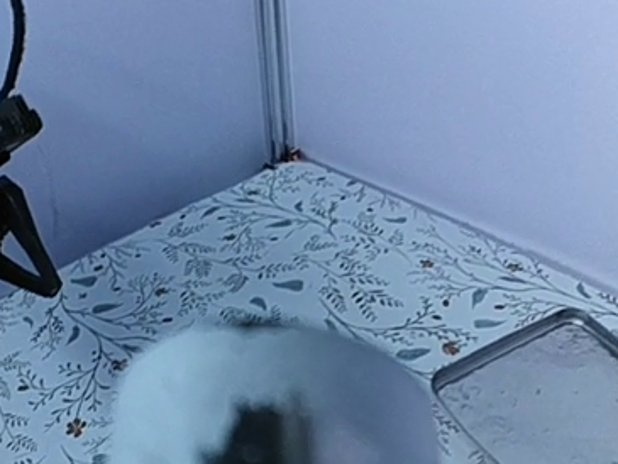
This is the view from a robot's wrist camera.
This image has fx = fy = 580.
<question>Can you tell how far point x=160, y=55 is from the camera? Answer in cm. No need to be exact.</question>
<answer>Point x=160, y=55 sits about 69 cm away.</answer>
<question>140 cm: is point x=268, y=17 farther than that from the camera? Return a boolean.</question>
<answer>false</answer>
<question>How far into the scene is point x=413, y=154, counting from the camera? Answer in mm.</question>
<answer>About 700 mm from the camera.</answer>
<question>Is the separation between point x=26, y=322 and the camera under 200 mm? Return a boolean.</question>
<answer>false</answer>
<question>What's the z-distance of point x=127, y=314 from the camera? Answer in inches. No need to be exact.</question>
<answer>Somewhere near 21 in.</answer>
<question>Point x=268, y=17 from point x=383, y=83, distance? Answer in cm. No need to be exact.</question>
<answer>Straight line: 20 cm.</answer>
